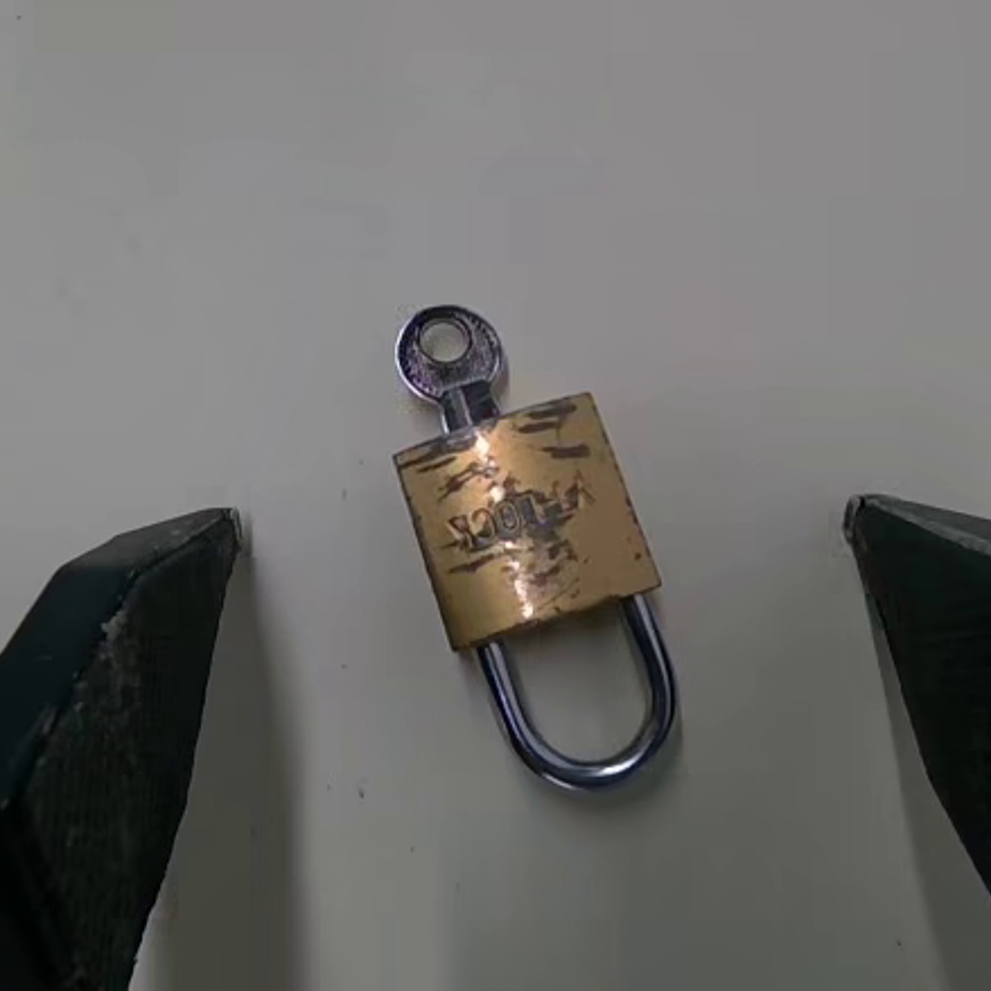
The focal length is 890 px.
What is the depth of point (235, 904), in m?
0.094
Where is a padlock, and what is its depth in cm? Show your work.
Position in the image: (529, 533)
Opposite edges: (461, 307), (608, 786)
Size in the image = √((608 - 461)² + (786 - 307)²) = 501 px
Real size ≈ 5.7 cm
Depth = focal length · real size / size in the image = 890 · 5.7 / 501 = 10.1 cm
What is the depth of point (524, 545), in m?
0.094
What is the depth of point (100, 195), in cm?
11.9
